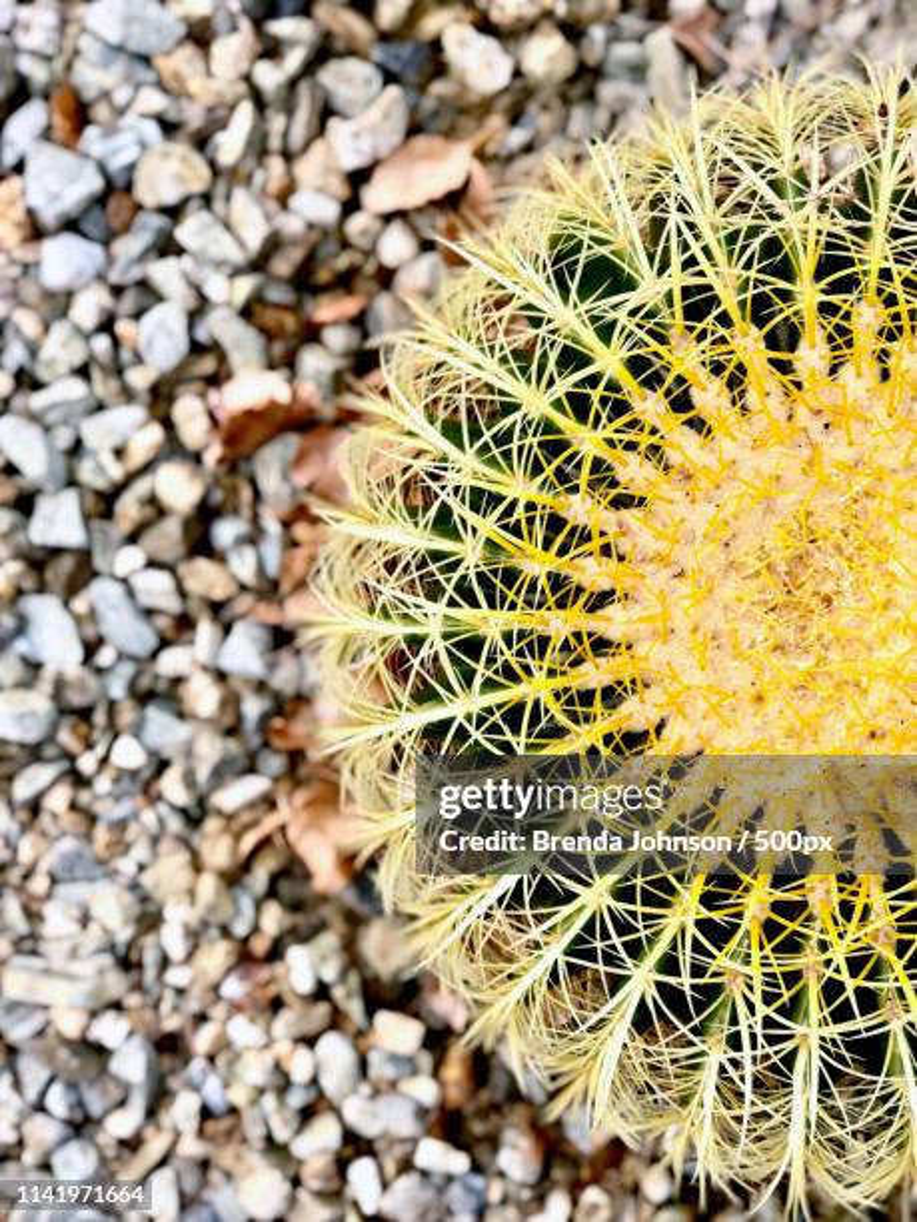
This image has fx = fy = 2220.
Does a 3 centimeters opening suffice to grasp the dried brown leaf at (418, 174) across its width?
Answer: Yep.
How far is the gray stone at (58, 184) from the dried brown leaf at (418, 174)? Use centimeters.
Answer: About 10.9 centimeters apart.
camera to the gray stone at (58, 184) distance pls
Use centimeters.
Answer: About 67.4 centimeters from the camera.
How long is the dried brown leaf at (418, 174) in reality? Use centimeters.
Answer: Best guess, 3.8 centimeters.
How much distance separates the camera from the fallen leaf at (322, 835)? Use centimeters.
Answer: Around 66.4 centimeters.
